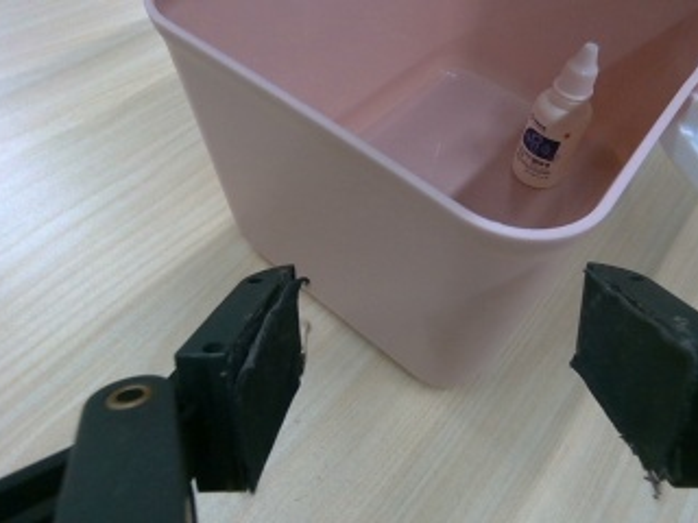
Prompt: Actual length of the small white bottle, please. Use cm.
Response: 8.2 cm

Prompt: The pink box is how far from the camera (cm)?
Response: 29.1 cm

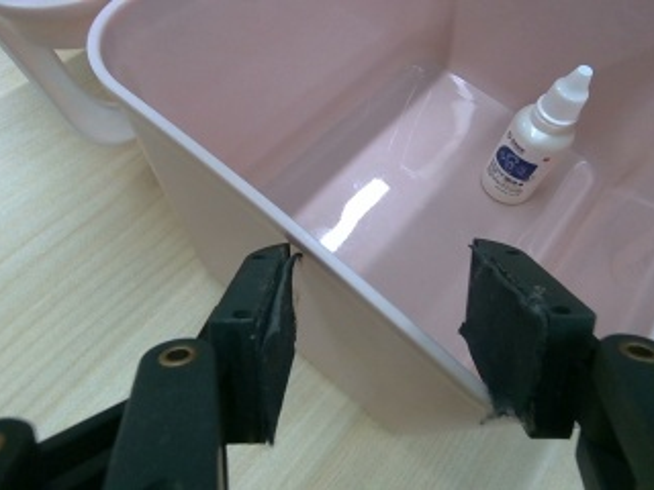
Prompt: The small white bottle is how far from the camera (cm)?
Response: 20.8 cm

